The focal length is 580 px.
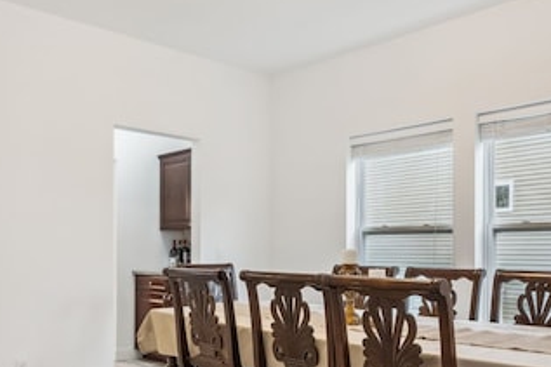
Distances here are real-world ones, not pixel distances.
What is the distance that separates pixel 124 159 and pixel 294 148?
187cm

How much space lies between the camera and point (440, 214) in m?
4.21

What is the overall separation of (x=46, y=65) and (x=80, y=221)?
104 centimetres

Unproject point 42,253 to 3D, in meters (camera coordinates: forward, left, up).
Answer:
(3.60, 1.50, -0.45)

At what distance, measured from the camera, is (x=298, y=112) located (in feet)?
16.7

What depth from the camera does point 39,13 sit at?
375 cm

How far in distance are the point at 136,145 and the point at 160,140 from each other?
0.27 m

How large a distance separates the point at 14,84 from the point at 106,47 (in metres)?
0.77

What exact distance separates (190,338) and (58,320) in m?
1.28

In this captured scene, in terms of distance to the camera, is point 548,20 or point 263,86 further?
point 263,86

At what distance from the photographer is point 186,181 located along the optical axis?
542cm

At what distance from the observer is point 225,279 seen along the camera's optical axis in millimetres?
2440

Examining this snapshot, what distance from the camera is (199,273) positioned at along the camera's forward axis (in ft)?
8.41

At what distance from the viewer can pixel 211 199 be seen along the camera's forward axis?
4.78m

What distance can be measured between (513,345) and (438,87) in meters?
2.38

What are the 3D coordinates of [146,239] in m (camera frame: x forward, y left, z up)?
(5.74, 1.30, -0.56)

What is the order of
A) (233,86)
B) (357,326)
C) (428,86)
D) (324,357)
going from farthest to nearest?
(233,86), (428,86), (357,326), (324,357)

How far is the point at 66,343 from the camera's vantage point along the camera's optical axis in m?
3.64

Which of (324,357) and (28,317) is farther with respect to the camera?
(28,317)

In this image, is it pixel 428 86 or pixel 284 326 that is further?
pixel 428 86

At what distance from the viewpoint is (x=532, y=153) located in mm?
3831

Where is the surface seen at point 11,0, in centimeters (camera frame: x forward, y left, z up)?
(359, 163, 111)

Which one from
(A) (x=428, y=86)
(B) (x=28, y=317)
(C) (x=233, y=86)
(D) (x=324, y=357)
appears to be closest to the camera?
(D) (x=324, y=357)
